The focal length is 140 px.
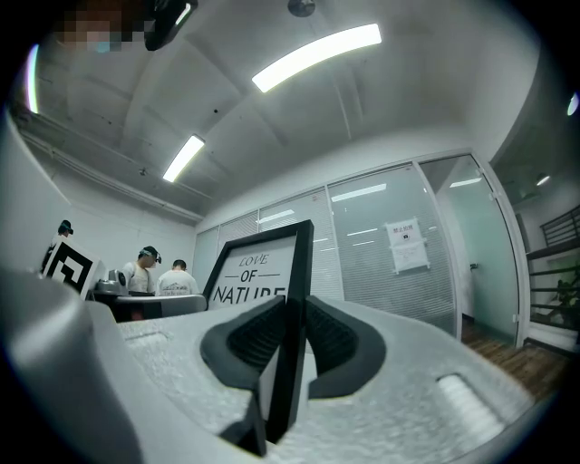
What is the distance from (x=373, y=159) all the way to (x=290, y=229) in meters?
1.866

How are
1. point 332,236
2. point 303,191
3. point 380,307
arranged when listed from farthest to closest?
point 303,191 > point 332,236 > point 380,307

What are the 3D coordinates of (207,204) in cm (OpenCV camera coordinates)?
(-215.8, -56.8, 317.4)

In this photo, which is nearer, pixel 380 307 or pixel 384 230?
pixel 380 307

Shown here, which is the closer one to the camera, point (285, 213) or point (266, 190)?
point (285, 213)

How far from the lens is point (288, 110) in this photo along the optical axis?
1.772m

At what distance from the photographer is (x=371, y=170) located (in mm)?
1409

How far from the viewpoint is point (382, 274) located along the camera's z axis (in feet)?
3.617

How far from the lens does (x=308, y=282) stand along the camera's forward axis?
11.6 centimetres

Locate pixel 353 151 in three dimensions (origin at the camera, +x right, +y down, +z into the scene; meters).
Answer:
(0.841, -1.015, 1.634)

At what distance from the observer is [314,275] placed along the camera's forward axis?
1.417 metres

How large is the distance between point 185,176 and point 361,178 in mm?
3606

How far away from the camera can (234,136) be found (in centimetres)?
208.5

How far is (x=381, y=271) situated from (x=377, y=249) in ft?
0.695

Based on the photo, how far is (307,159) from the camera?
6.514 feet

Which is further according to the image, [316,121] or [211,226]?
[211,226]

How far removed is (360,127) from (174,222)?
170.42 inches

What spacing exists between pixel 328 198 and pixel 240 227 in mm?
1500

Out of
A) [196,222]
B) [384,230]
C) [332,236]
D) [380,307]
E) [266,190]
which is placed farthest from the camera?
[196,222]

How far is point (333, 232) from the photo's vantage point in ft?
4.809

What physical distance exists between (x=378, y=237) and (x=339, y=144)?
4.741 feet

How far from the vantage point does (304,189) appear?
1805mm

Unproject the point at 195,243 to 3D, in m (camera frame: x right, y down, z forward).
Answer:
(-2.388, 0.418, 2.959)
